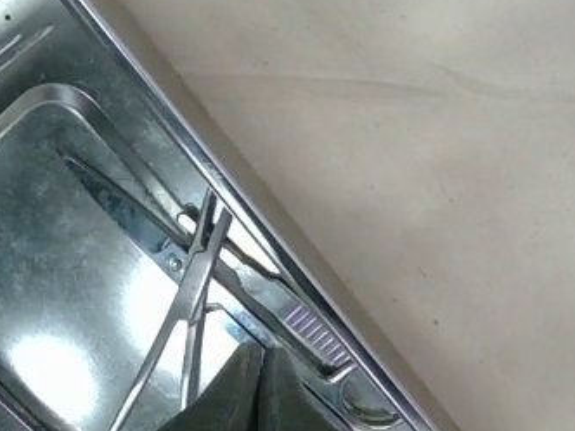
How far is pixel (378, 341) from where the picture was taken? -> 208 millimeters or so.
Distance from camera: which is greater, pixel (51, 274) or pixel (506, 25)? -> Pixel (51, 274).
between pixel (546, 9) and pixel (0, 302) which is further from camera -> My answer is pixel (0, 302).
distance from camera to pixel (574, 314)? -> 199 millimeters or so.
